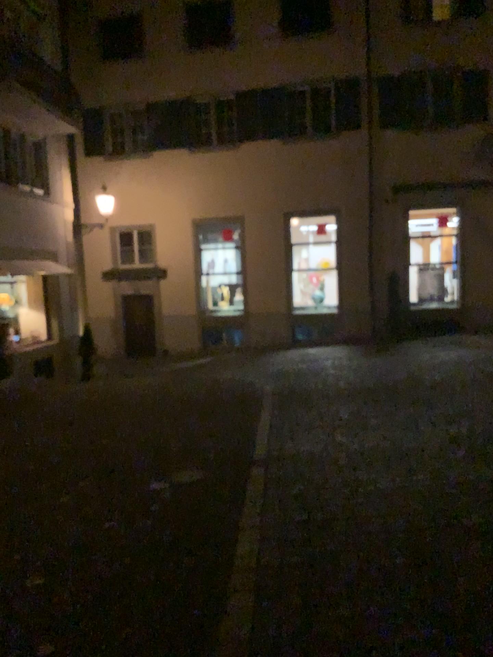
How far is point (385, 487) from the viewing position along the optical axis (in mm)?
4477

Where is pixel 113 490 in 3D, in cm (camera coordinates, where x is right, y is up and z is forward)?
(-114, -145, 477)

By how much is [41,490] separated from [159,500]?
3.45 feet

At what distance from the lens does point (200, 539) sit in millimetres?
3734

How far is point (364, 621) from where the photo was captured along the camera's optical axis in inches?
105

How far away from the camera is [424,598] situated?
2.85 metres

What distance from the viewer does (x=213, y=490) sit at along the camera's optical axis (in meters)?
4.75

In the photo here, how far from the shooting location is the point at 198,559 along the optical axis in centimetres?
344

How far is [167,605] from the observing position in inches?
114

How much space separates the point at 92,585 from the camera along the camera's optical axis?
314 centimetres

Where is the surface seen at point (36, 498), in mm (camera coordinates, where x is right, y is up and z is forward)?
(-1714, -1446, 4547)

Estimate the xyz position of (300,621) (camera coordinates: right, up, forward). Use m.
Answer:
(0.27, -1.46, 2.70)

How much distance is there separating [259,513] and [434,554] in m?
1.33

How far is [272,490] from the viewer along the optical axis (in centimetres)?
464

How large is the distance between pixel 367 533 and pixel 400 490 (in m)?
0.83
